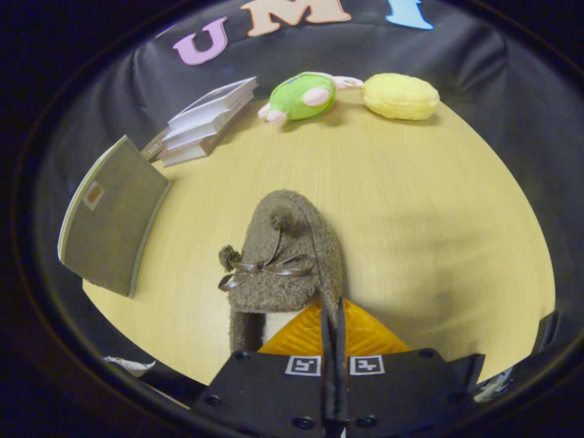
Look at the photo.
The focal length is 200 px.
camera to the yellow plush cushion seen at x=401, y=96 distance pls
255 mm or so.
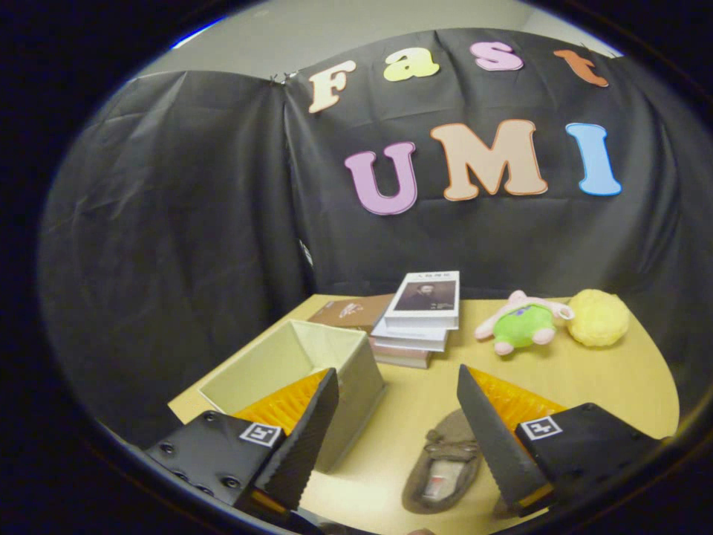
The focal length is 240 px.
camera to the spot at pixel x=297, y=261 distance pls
1110 mm or so.
